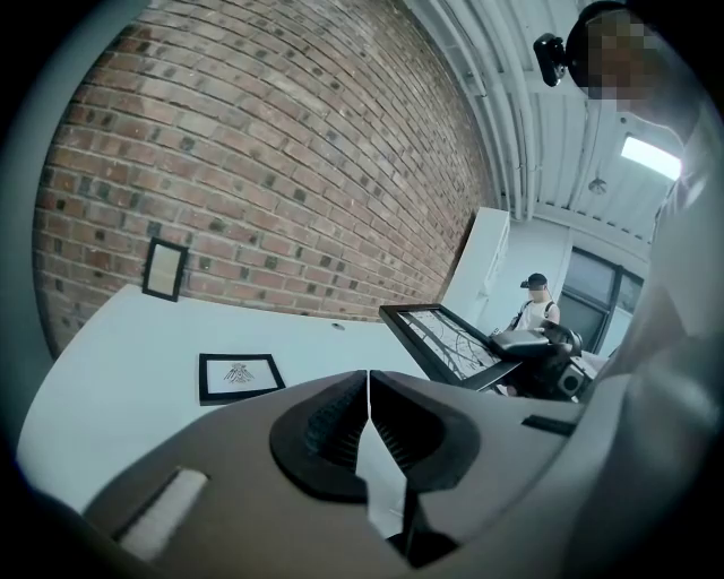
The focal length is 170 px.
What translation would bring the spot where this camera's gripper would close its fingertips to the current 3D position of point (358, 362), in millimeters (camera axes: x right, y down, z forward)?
(-27, 177, 391)

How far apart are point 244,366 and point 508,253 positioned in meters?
2.872

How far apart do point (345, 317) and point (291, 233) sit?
0.467 m

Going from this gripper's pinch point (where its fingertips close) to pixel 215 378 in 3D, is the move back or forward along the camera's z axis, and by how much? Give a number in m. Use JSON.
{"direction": "forward", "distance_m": 0.110}

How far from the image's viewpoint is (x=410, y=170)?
72.9cm

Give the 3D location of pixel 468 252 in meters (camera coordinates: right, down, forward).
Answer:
(0.876, -0.293, 1.294)

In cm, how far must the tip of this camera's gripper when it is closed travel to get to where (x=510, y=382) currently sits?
17.3

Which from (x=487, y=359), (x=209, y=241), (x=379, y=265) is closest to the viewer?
(x=487, y=359)

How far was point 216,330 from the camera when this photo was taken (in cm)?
33.9

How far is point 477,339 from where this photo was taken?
18.5 cm

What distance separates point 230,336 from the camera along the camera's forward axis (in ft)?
1.145

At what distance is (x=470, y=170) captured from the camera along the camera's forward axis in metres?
1.094

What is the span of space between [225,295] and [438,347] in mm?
590

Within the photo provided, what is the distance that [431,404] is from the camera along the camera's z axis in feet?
0.201

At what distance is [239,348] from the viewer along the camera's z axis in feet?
1.079

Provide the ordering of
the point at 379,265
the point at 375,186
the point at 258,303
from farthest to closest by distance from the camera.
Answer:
1. the point at 379,265
2. the point at 375,186
3. the point at 258,303

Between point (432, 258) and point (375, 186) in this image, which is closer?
point (375, 186)

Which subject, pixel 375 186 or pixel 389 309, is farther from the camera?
pixel 375 186

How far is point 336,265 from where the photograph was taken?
26.96 inches

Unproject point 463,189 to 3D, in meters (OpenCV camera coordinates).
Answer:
(0.767, -0.764, 1.115)

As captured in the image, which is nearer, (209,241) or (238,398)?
(238,398)

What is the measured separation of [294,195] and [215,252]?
0.295m

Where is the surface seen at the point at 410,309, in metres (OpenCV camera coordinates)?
(0.066, 0.031, 0.240)

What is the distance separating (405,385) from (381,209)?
0.752 metres

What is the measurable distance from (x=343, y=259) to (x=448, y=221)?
0.894 meters

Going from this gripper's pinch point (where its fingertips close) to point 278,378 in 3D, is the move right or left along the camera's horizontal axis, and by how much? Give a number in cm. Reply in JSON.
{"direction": "left", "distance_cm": 17.7}

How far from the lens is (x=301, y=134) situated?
40.5 centimetres
